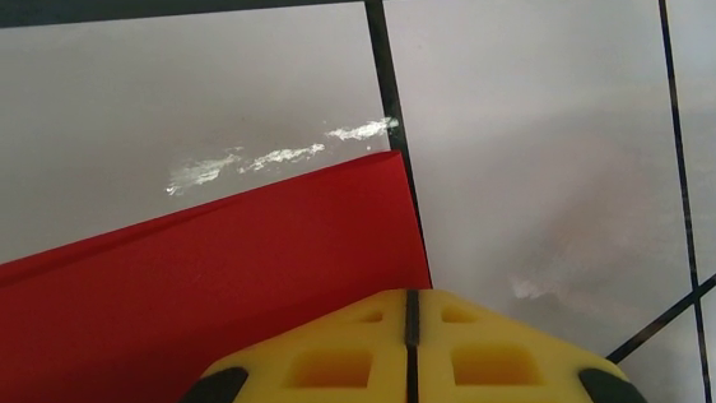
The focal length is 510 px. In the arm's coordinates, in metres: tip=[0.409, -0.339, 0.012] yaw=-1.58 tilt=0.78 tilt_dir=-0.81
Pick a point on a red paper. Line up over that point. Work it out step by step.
Red paper: at (117, 316)
Spot straight below the gripper: (403, 308)
Offset right in the picture ≈ -0.048 m
Offset up in the picture ≈ 0.007 m
Picture right, in the arm's axes = (cos(yaw), sin(yaw)) = (cos(-1.58), sin(-1.58)) = (-0.009, -1.000)
Picture up, in the arm's axes = (-sin(yaw), cos(yaw)) = (1.000, -0.009)
Move = offset right × picture right + offset up × picture up = -0.048 × (-0.009, -1.000) + 0.007 × (1.000, -0.009) = (0.007, 0.048) m
New position = tip + move = (0.409, -0.339) + (0.007, 0.048) = (0.416, -0.291) m
Length of the move = √(0.007² + 0.048²) = 0.049 m
Lined up to begin with (within 0.02 m)? 0.049 ≥ 0.02, so no
